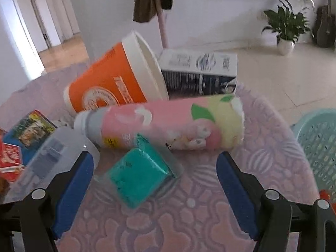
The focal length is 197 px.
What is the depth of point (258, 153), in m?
0.173
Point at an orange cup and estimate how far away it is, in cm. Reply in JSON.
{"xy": [113, 84], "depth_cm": 20.6}
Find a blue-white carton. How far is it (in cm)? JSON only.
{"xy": [198, 74], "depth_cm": 22.4}
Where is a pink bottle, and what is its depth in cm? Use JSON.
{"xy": [173, 125], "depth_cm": 16.6}
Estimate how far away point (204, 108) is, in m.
0.163
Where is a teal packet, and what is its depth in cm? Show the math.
Location: (138, 175)
Opposite edges: (127, 152), (158, 191)
Apparent span = sqrt((158 - 127)^2 + (191 - 152)^2) = 50 px
Real span ≈ 4.3 cm
Distance from the camera = focal length * real span / apparent span = 197 * 4.3 / 50 = 16.9 cm
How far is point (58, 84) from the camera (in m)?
0.338
